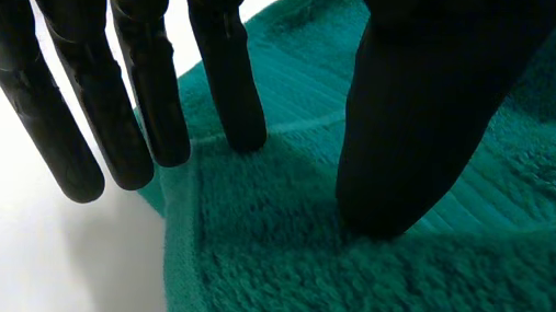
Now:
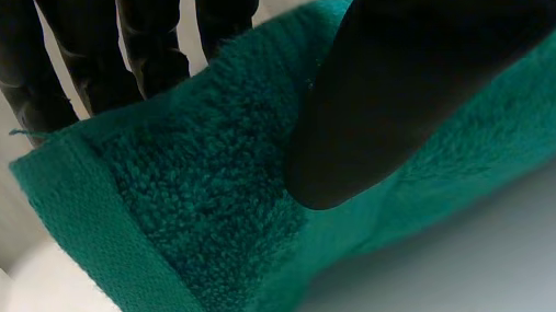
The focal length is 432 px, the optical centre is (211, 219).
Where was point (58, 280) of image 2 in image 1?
out of view
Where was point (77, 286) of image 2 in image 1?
out of view
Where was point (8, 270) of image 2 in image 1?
out of view
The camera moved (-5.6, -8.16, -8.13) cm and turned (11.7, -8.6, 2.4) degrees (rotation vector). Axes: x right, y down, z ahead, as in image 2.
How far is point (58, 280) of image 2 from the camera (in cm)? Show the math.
Match in image 1: out of view, so can't triangulate
Depth ≈ 55.6 cm
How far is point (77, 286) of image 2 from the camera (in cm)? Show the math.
Match in image 1: out of view, so can't triangulate
Depth ≈ 51.9 cm
